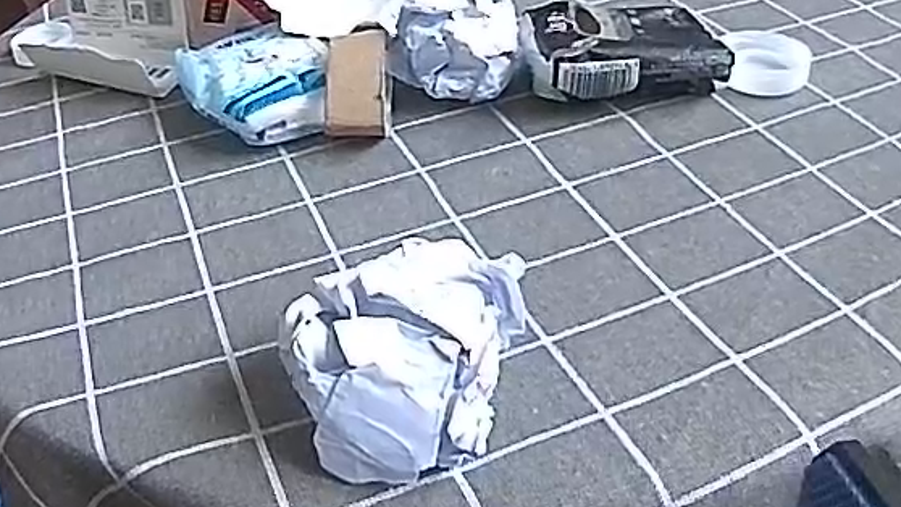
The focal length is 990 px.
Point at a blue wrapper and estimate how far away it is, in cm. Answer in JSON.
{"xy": [259, 86], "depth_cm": 35.8}
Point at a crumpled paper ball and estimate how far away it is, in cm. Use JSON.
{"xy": [407, 365], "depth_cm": 21.8}
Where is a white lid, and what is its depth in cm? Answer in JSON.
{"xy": [771, 65], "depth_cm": 37.0}
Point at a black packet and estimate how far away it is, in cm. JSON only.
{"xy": [625, 47], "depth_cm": 34.9}
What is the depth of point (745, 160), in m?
0.328
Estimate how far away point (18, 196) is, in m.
0.348
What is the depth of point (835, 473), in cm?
10.0
